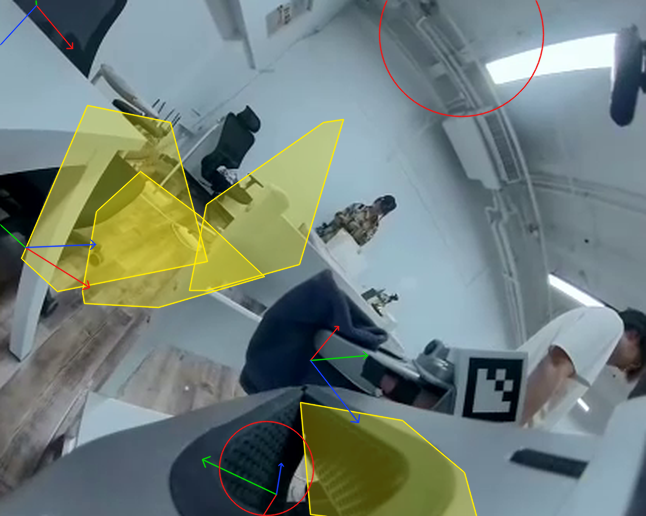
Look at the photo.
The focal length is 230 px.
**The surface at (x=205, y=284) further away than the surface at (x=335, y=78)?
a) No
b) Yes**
a

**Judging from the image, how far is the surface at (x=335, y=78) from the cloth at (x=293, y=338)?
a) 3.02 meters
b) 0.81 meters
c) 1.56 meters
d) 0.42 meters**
a

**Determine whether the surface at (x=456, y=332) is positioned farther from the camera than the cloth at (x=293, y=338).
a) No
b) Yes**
b

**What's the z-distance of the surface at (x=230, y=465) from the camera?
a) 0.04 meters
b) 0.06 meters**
b

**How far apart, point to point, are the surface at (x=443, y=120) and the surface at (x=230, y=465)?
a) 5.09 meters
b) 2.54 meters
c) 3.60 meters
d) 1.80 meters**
c

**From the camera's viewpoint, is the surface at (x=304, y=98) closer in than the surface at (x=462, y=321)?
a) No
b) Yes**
b

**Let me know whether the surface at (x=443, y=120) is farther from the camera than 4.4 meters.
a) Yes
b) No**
b

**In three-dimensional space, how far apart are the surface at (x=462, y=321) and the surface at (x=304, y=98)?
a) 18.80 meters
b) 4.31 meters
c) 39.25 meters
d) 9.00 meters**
b

